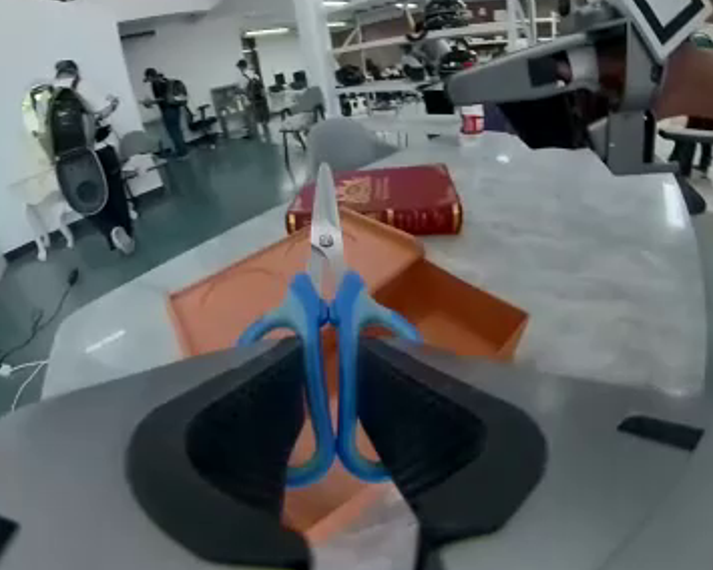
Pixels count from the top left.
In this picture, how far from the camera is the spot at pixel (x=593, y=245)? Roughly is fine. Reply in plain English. Estimated at 37 centimeters.
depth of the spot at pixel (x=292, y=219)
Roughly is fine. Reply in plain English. The spot at pixel (x=292, y=219) sits about 47 centimeters away.
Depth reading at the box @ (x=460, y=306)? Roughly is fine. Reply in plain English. I'd say 30 centimeters.
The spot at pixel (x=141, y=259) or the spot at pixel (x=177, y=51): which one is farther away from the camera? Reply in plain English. Looks like the spot at pixel (x=177, y=51).
